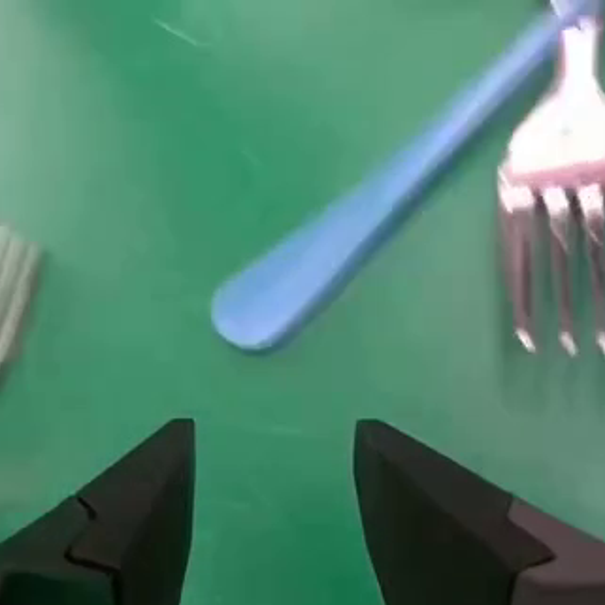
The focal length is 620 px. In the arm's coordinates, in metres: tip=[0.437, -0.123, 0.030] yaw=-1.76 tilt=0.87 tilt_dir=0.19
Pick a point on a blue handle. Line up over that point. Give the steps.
Blue handle: pixel (362, 210)
Spot straight below the gripper: (319, 475)
Gap right in the image ~ 0.017 m
Gap up in the image ~ 0.061 m
Image right, in the arm's axes = (cos(yaw), sin(yaw)) = (cos(-1.76), sin(-1.76)) = (-0.188, -0.982)
Image up, in the arm's axes = (-sin(yaw), cos(yaw)) = (0.982, -0.188)
Move = gap right * image right + gap up * image up = 0.017 * (-0.188, -0.982) + 0.061 * (0.982, -0.188) = (0.057, -0.028) m
New position = tip + move = (0.437, -0.123) + (0.057, -0.028) = (0.494, -0.151) m
Distance to move = sqrt(0.057**2 + (-0.028)**2) = 0.064 m
Lined up before moving (within 0.02 m)? 0.064 >= 0.02, so no
